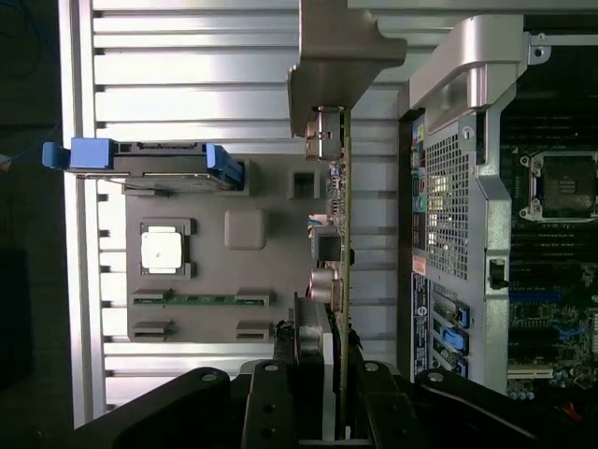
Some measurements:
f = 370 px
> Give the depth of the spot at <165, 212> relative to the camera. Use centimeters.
40 centimeters
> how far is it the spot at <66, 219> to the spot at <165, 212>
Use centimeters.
11 centimeters
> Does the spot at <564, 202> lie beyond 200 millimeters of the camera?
yes
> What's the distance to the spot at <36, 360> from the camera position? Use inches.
52 inches
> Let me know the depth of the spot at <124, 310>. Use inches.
16 inches
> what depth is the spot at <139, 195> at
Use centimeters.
38 centimeters
